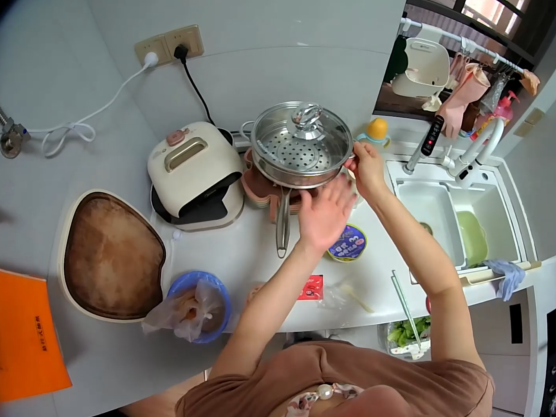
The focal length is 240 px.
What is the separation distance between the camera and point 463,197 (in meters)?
1.050

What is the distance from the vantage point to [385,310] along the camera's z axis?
57.0 cm

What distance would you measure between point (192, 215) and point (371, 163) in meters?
0.435

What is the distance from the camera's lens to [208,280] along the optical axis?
0.570 meters

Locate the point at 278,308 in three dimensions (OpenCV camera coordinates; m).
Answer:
(-0.002, 0.174, 0.394)

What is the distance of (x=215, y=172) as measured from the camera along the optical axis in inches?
21.27

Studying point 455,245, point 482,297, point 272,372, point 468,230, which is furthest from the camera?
point 468,230

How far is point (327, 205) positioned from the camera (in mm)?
440

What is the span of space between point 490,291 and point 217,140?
3.216 feet

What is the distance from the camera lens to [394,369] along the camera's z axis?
0.797ft

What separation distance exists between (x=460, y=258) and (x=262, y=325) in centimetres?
72.1

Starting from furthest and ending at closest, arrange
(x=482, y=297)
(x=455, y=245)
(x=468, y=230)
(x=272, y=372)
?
(x=468, y=230) → (x=455, y=245) → (x=482, y=297) → (x=272, y=372)

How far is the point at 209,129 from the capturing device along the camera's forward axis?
618 mm

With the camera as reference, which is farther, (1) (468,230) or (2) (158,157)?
(1) (468,230)

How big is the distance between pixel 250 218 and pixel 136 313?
426 millimetres

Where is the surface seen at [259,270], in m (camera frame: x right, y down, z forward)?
(-0.054, 0.173, 0.664)

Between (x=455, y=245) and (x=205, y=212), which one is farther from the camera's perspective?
(x=455, y=245)

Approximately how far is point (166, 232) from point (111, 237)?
0.253 metres

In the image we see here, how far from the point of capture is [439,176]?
755mm

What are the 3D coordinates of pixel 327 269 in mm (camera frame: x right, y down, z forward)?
(135, 166, 633)

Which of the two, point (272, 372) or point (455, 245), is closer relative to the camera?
point (272, 372)

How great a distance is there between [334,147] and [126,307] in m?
0.601

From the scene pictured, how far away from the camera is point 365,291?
59.8 cm
